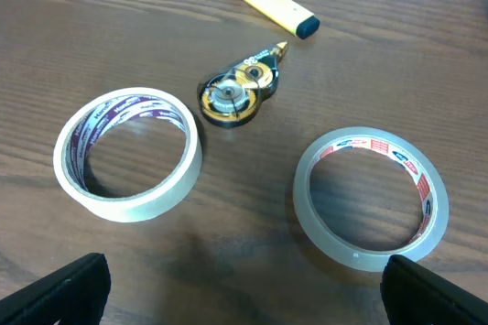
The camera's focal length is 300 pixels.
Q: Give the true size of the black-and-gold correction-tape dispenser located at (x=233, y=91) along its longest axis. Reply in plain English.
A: Physically, the black-and-gold correction-tape dispenser located at (x=233, y=91) is about 0.067 meters in length.
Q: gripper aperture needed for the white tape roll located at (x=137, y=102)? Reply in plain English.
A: The real width of the white tape roll located at (x=137, y=102) is roughly 0.088 meters.
